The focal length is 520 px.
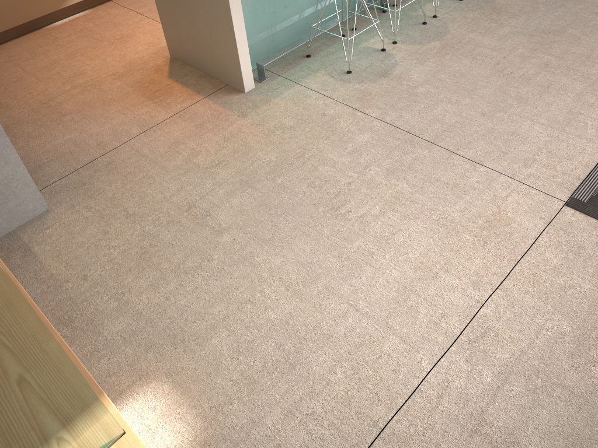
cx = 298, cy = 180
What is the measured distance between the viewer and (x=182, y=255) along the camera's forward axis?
222 cm

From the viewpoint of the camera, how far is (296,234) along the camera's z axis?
226cm

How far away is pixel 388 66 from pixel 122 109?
1.66m

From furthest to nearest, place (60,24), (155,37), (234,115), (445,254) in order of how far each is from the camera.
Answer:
(60,24), (155,37), (234,115), (445,254)

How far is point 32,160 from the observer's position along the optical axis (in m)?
2.82

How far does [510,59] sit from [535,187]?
117 centimetres

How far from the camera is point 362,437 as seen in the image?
63.1 inches

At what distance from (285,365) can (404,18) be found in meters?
2.76

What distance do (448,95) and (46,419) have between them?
248 cm

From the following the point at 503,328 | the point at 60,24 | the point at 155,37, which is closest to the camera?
the point at 503,328

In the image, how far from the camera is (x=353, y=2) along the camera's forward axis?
3790 mm

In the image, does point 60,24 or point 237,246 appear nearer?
point 237,246

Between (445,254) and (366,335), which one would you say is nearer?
(366,335)

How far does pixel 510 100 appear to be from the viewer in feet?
9.42

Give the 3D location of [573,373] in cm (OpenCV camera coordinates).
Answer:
(90, 64, 170)

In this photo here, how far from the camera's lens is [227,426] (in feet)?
5.46

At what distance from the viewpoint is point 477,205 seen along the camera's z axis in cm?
230

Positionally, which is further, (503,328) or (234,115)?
(234,115)

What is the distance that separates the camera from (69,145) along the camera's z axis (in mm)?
2897

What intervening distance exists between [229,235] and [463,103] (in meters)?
1.52

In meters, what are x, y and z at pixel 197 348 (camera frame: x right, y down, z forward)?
(-0.37, 0.61, 1.88)

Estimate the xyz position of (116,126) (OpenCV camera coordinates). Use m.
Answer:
(-1.06, -0.31, 3.00)

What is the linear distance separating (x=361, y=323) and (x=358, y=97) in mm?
1513
